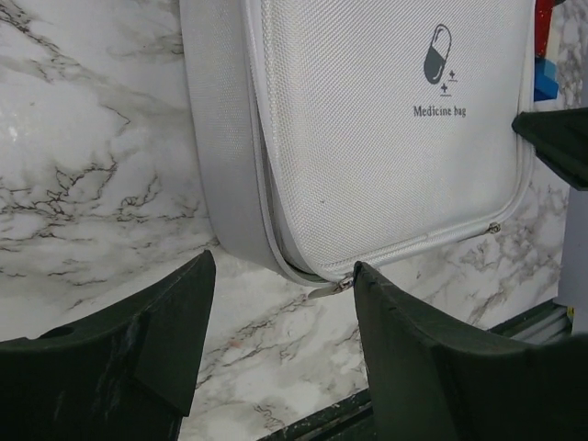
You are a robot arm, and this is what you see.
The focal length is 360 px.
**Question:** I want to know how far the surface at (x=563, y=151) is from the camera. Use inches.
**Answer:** 10.9 inches

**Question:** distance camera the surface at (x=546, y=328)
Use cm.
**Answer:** 63.1 centimeters

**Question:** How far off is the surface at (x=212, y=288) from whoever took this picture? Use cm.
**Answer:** 14.7 centimeters

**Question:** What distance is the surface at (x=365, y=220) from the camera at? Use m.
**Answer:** 0.204 meters

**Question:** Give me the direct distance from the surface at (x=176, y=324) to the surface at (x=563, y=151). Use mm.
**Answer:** 310 millimeters

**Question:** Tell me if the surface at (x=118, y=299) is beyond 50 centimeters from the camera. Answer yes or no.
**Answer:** no

